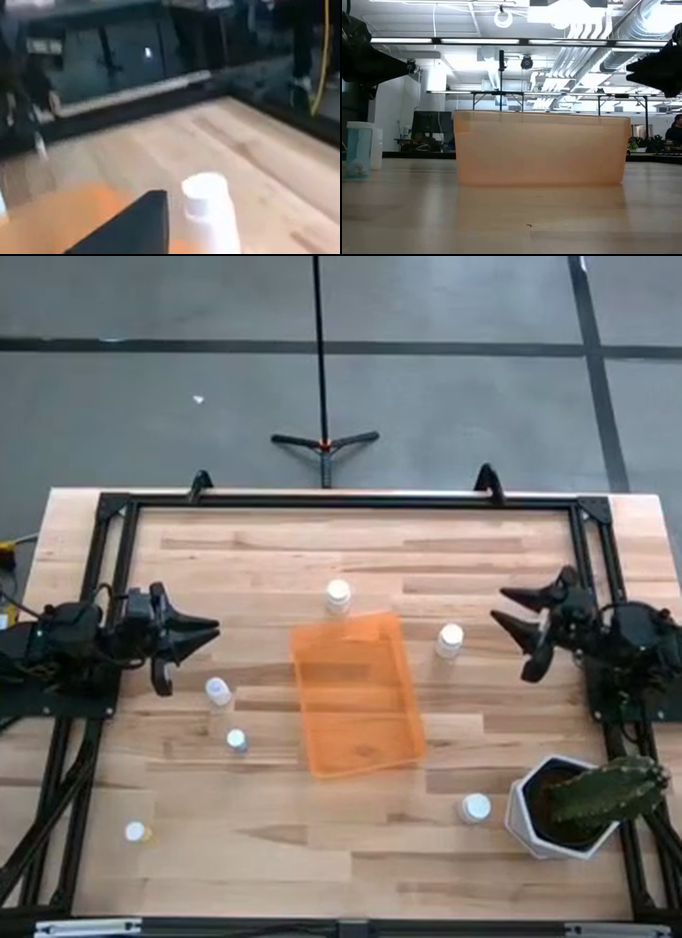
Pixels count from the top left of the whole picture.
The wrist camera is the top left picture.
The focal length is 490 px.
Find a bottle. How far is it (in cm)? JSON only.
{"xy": [211, 220], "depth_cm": 37.3}
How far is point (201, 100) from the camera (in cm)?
81.4
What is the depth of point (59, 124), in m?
0.760
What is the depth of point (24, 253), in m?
0.400
